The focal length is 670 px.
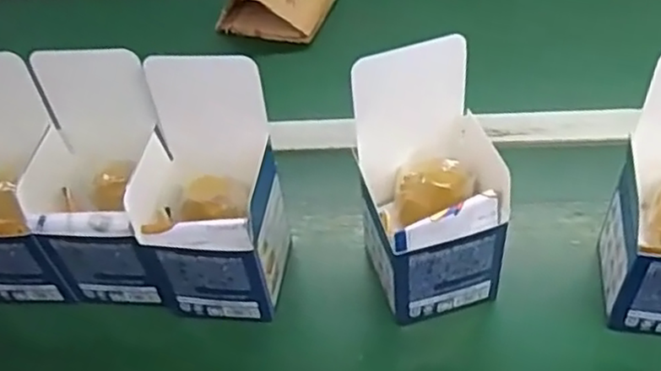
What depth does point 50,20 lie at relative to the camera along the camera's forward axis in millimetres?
1078

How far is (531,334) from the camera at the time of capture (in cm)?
54.4

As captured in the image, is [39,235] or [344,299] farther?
[344,299]

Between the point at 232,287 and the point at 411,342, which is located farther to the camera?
the point at 411,342

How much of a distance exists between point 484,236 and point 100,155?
0.30 meters

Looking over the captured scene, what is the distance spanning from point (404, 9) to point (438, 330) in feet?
1.52

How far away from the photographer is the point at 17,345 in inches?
22.54

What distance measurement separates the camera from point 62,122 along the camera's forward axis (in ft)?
1.66

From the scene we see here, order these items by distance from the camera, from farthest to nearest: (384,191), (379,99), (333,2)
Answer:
(333,2) → (384,191) → (379,99)

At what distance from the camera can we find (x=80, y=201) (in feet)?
1.68

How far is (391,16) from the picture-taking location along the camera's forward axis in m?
0.85

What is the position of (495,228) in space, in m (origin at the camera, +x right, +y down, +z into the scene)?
(0.112, 0.029, 0.452)

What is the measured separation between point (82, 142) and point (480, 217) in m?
0.31

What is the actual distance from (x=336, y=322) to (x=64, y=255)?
21.7 cm

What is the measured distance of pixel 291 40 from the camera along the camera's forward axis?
2.420 ft

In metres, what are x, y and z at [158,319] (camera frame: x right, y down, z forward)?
(-0.133, 0.104, 0.516)

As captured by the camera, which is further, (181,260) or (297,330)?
(297,330)

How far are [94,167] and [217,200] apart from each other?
12.0cm

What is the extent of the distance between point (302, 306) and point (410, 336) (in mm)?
91

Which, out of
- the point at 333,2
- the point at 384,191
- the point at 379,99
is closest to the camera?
the point at 379,99

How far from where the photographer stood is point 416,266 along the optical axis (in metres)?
0.45

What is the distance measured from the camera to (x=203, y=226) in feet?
1.51

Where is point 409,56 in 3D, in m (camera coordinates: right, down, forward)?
(0.052, -0.084, 0.433)
